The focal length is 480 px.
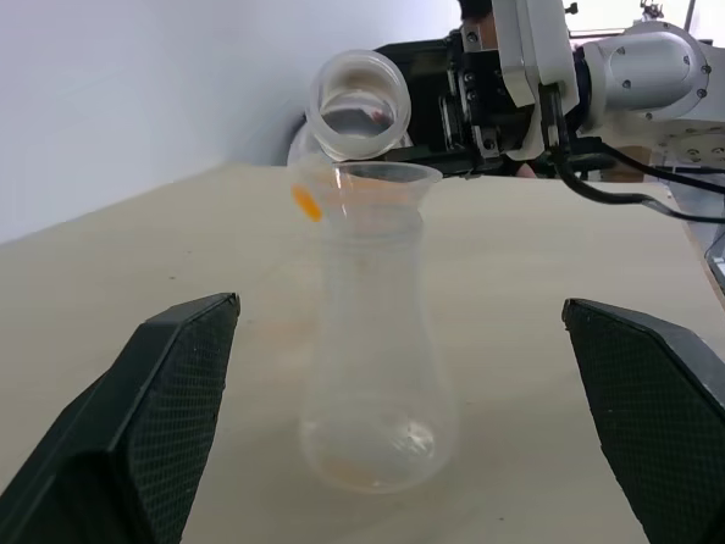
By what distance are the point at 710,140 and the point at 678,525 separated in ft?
0.970

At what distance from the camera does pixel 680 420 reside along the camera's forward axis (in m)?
0.065

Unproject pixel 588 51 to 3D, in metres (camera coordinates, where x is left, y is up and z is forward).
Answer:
(-0.124, 0.121, 0.262)

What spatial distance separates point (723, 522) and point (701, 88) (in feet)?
0.948

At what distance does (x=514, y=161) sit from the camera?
0.261 meters

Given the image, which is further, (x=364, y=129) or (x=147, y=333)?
(x=364, y=129)

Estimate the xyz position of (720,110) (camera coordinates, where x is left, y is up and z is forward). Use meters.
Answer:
(-0.202, 0.091, 0.267)

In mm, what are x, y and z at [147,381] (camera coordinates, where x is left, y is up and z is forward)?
(29, -15, 64)

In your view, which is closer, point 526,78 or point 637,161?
point 526,78

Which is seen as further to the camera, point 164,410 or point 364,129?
point 364,129

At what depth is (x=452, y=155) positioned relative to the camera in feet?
0.841

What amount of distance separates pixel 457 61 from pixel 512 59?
41 mm

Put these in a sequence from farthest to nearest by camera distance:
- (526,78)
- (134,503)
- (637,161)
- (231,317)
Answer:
(637,161) → (526,78) → (231,317) → (134,503)

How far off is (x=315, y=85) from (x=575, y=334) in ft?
0.625

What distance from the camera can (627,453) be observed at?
0.076 meters

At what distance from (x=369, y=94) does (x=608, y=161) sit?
156 mm

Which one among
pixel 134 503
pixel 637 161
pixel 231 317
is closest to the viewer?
pixel 134 503

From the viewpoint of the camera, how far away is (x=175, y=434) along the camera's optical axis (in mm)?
70

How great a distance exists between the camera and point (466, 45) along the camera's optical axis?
0.775 ft

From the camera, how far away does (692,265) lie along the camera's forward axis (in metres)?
0.492

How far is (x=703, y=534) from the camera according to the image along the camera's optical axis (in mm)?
61

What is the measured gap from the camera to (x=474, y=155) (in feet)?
0.830
